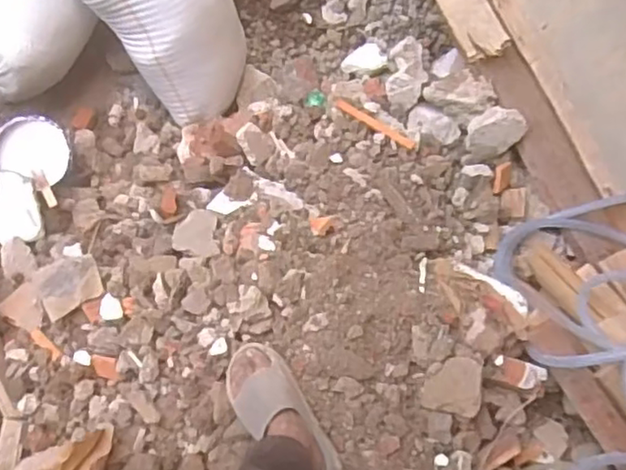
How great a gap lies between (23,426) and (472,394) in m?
0.834

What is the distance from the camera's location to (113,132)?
1.581 meters

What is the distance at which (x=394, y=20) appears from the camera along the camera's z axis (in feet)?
5.375

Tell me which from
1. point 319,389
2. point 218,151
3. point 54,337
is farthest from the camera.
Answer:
point 218,151

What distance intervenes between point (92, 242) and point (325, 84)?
0.672 metres

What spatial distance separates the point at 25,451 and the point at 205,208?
23.22 inches

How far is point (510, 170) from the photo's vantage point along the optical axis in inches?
59.09

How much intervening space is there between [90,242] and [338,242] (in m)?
0.531

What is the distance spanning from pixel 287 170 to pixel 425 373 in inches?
21.53

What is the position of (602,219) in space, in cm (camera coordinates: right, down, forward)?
(63.4, -3.5, 148.1)

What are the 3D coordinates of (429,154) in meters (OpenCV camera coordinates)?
(0.253, -0.178, 1.441)

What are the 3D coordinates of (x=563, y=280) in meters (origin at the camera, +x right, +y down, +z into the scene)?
(0.514, 0.093, 1.380)

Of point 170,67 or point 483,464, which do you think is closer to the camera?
point 483,464

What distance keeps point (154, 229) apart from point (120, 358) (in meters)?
0.292

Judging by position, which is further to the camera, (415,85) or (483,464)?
(415,85)

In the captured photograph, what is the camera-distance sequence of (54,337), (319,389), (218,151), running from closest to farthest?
(319,389), (54,337), (218,151)

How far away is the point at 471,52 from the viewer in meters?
1.454

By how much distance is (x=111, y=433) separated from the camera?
1.122 meters

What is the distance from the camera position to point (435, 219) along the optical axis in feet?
4.484

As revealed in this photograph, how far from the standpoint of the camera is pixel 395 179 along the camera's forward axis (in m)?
1.375

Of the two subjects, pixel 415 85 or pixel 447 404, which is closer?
pixel 447 404

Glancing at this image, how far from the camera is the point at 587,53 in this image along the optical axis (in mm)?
1357

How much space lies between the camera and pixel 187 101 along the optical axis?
4.793ft
